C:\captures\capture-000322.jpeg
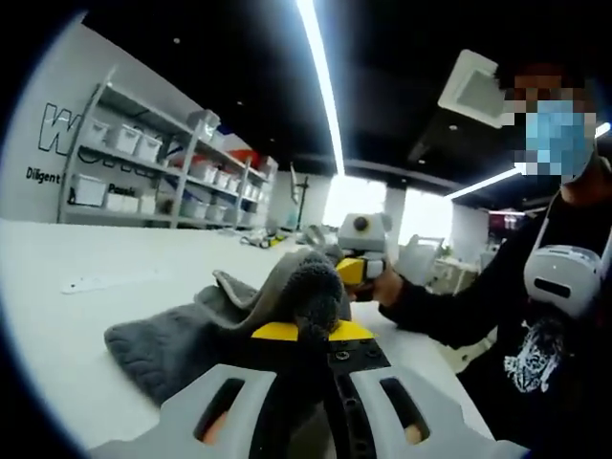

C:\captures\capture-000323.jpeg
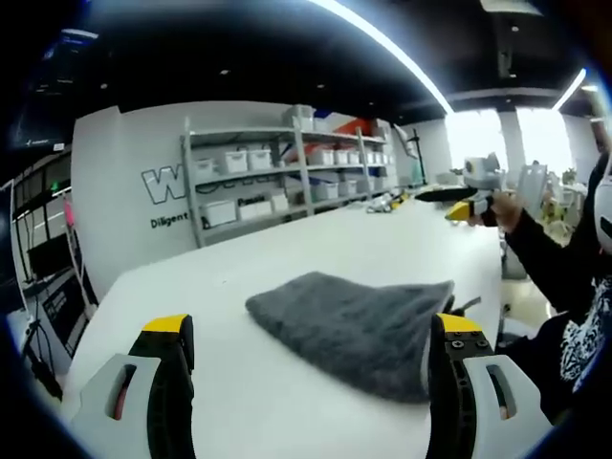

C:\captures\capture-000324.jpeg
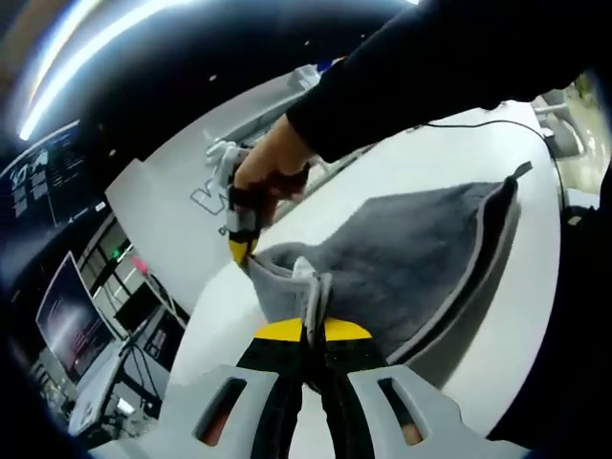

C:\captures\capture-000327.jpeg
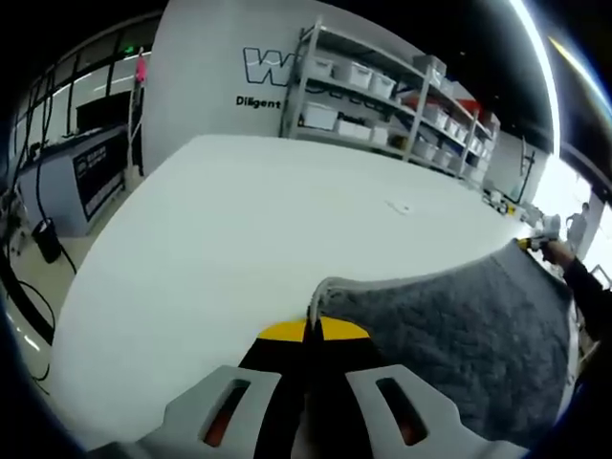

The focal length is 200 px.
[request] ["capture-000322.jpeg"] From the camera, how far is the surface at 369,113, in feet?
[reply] 9.1 ft or so.
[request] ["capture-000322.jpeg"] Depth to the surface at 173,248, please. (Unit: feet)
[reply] It's 2.1 ft away.
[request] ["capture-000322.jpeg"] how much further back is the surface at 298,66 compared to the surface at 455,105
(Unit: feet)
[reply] 1.3 ft.
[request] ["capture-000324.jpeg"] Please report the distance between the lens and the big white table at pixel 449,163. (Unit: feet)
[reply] Close to 1.1 ft.
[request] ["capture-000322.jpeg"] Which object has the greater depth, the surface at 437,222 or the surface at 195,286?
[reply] I'd go with the surface at 437,222.
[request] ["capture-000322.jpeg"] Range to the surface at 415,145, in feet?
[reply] Somewhere near 10.8 ft.
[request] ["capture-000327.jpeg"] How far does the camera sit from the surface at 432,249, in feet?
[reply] Its depth is about 0.8 ft.
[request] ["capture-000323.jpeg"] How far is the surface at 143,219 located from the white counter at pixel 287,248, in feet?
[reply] roughly 7.5 ft
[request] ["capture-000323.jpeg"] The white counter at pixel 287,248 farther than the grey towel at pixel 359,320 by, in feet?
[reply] My estimate is 1.7 ft.
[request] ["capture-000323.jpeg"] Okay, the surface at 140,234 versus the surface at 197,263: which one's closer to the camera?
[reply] The surface at 197,263 is closer.
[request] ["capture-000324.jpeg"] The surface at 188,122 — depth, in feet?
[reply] Depth: 7.6 ft.
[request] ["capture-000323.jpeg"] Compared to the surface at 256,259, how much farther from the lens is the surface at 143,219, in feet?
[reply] Depth difference is 4.0 ft.
